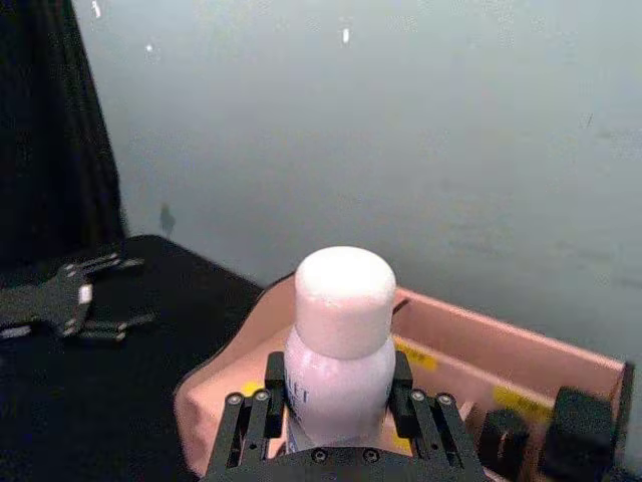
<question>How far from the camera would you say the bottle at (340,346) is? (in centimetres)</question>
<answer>It's 12 cm away.</answer>
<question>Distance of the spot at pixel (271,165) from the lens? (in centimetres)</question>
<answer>About 56 cm from the camera.</answer>
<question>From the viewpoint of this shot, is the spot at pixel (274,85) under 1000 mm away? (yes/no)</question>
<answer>Yes</answer>
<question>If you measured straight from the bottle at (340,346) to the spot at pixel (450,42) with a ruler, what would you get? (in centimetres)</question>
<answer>That's roughly 32 cm.</answer>
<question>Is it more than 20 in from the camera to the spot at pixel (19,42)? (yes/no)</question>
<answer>Yes</answer>
